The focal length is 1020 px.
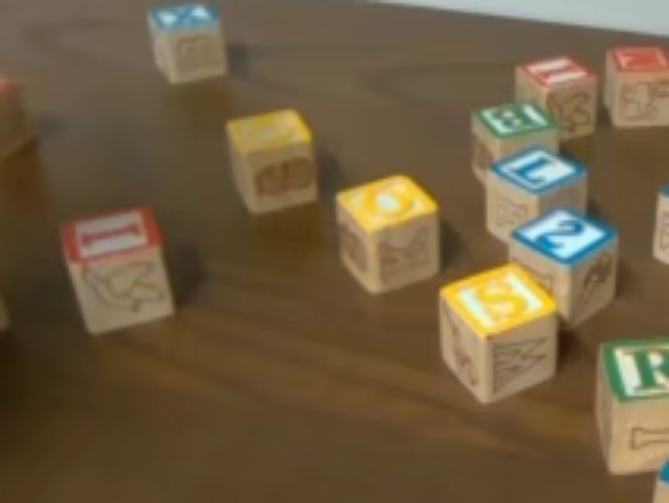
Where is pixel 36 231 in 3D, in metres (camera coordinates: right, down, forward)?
(-0.116, -0.008, 0.454)

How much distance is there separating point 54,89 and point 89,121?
0.148 ft

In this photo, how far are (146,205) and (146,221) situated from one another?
0.239 feet

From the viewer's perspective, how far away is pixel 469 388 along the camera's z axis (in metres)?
0.34

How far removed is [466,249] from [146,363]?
0.422 feet

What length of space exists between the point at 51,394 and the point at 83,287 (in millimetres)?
38

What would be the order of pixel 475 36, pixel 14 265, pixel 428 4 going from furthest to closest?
pixel 428 4 → pixel 475 36 → pixel 14 265

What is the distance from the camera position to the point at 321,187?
465 millimetres

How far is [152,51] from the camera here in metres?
0.60

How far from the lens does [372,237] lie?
1.246 feet

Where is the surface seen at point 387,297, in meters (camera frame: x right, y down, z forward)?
(0.022, 0.017, 0.393)

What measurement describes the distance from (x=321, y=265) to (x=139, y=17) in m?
0.29

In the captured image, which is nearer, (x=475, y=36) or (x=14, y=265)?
(x=14, y=265)

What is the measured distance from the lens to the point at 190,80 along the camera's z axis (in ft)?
1.85

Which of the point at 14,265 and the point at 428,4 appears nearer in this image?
the point at 14,265

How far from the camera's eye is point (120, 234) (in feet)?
1.27

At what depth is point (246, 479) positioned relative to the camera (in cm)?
32.4

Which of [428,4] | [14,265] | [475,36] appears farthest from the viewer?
[428,4]

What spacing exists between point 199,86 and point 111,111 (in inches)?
1.82

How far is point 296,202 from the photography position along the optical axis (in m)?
0.45

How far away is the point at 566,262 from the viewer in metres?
0.35

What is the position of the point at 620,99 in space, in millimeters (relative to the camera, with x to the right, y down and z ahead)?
(139, -75, 484)
